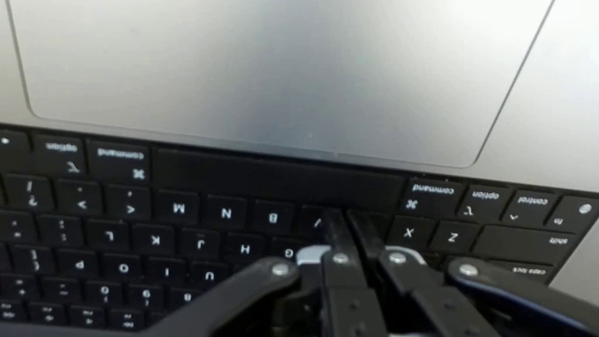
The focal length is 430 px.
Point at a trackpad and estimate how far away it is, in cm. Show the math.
Pixel: (262, 68)
Edge pixels: (24, 73), (515, 73)
Size in the image = 515 - 24 = 491 px
Real size: about 16.0 cm
Depth = focal length * real size / size in the image = 430 * 16.0 / 491 = 14.0 cm
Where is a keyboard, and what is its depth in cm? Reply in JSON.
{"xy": [157, 237], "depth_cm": 17.9}
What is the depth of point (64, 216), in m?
0.173
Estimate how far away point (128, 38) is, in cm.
13.4
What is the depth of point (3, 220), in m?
0.173
